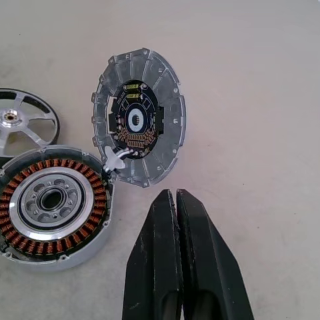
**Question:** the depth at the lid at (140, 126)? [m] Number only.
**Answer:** 0.181

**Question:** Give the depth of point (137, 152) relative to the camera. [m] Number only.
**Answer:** 0.186

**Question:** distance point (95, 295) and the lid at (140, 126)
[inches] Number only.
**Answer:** 4.7

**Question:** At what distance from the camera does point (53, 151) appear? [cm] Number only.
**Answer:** 20.9

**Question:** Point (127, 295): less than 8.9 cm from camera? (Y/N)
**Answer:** Y

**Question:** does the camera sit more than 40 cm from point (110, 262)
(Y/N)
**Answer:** N

